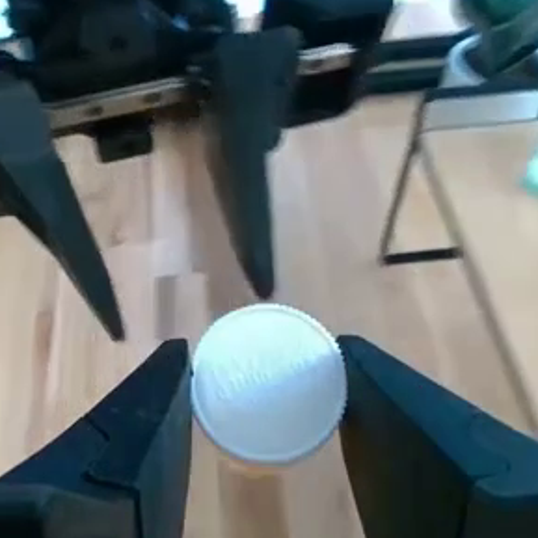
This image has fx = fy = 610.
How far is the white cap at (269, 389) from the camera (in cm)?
9.9
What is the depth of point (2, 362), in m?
0.494
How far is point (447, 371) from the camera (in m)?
0.465
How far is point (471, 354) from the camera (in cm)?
47.3
